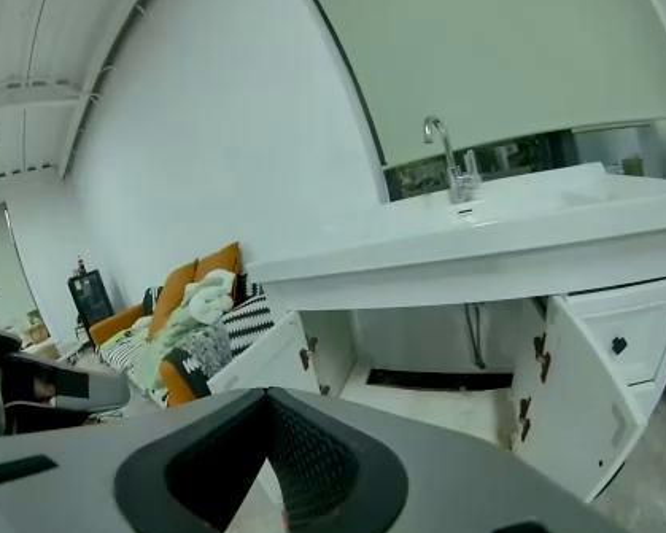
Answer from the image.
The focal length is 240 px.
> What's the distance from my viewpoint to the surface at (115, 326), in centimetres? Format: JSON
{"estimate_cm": 147.8}
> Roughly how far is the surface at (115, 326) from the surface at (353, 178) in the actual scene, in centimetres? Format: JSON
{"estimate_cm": 219.6}
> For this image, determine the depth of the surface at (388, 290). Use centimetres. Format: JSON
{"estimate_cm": 48.2}
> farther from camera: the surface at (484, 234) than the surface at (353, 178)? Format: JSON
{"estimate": false}
